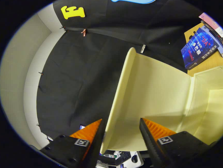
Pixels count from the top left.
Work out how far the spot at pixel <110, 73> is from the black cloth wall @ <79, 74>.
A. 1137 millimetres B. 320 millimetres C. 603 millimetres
B
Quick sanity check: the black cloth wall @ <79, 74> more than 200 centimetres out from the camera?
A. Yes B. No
B
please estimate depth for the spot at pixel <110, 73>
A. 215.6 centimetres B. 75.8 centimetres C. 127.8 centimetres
B
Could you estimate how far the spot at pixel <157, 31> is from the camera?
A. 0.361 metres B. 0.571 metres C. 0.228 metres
B
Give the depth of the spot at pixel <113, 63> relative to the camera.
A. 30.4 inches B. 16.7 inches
A
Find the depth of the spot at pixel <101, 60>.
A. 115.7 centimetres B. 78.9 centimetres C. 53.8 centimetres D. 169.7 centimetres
B
